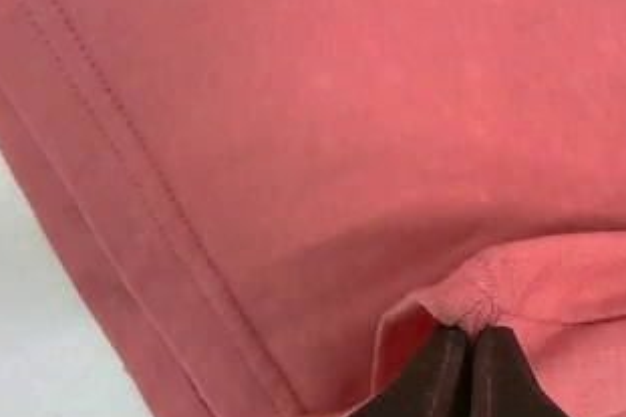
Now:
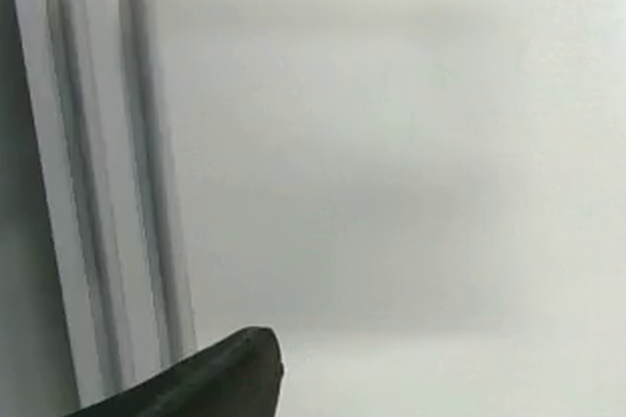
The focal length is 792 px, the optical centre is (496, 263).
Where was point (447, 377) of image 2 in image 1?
out of view
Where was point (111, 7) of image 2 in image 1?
out of view
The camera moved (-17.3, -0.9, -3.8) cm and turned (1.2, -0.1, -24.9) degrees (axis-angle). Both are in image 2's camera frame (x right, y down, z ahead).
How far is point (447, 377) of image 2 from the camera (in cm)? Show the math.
Match in image 1: out of view, so can't triangulate
Depth: about 26.1 cm
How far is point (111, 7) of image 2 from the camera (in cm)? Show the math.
Match in image 1: out of view, so can't triangulate
Depth: about 23.1 cm
